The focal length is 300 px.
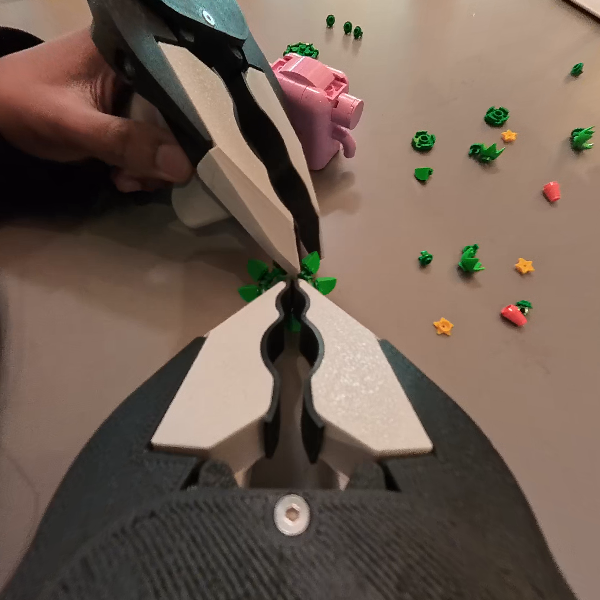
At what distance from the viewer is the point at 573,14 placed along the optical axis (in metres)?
0.290

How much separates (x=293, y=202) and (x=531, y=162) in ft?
0.599

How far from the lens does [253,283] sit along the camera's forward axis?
179mm

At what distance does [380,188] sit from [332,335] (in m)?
0.148

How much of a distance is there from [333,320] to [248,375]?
0.037 m

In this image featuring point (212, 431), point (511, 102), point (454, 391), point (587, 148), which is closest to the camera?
point (212, 431)

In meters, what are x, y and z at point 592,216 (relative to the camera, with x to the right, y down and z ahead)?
(0.187, -0.053, 0.197)

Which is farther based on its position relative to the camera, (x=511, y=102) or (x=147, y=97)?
(x=511, y=102)

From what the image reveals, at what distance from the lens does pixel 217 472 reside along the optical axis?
0.058 metres

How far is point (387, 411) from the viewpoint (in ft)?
0.235

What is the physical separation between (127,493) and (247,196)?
0.108 metres

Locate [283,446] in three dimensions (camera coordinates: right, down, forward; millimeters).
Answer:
(-8, 72, 143)

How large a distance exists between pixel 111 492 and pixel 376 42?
360 millimetres

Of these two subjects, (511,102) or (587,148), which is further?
(511,102)

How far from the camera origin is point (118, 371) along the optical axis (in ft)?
0.517

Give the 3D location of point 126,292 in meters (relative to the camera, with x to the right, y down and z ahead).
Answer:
(-0.104, -0.004, 0.177)

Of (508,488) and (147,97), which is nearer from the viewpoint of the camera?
(508,488)

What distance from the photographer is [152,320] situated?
0.556 feet

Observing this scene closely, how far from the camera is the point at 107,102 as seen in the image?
0.480ft

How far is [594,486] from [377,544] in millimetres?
158

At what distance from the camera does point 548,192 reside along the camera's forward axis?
201 mm

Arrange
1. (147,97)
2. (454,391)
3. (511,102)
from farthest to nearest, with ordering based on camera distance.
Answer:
(511,102)
(454,391)
(147,97)

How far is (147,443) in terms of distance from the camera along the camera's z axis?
0.207 ft
